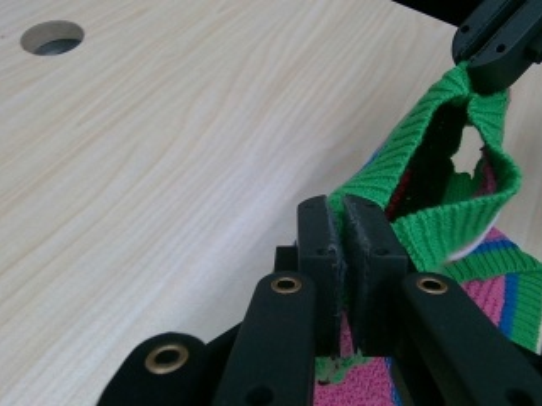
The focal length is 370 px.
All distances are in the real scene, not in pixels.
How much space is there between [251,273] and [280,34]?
0.237 metres

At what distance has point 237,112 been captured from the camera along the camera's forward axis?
293 millimetres

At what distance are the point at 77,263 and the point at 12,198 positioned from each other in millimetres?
67

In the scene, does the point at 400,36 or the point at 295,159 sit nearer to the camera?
the point at 295,159

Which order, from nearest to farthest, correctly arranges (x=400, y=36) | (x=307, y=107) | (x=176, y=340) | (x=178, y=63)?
1. (x=176, y=340)
2. (x=307, y=107)
3. (x=178, y=63)
4. (x=400, y=36)

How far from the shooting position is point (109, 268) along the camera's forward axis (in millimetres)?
224

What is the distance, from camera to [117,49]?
1.073ft

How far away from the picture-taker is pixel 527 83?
0.320 metres

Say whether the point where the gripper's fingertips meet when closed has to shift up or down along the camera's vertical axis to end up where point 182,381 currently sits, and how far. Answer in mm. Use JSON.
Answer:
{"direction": "down", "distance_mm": 18}

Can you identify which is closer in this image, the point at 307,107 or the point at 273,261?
the point at 273,261

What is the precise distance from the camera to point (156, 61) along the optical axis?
320mm

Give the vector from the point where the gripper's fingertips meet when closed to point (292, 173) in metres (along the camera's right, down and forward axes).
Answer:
(-0.004, -0.029, 0.151)

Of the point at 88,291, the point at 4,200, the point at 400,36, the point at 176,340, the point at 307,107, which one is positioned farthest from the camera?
the point at 400,36

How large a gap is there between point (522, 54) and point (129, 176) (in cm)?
23.2

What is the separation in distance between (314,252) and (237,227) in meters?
0.165

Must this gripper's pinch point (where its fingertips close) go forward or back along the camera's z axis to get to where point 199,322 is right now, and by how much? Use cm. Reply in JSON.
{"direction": "forward", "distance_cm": 9.6}

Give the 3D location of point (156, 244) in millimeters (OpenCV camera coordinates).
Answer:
(-69, 25, 232)

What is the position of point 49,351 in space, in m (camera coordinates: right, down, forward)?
(-0.114, 0.077, 0.200)

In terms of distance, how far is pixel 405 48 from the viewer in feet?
1.126

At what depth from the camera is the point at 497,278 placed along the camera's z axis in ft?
0.707

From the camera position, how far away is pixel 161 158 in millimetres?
268

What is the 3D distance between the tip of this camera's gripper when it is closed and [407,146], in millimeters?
35

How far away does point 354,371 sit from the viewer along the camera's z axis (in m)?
0.187

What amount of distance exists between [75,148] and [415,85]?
0.908 ft

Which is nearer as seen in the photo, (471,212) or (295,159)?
(471,212)

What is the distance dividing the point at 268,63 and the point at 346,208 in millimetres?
260

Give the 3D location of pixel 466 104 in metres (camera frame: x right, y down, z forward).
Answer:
(0.075, -0.038, 0.134)
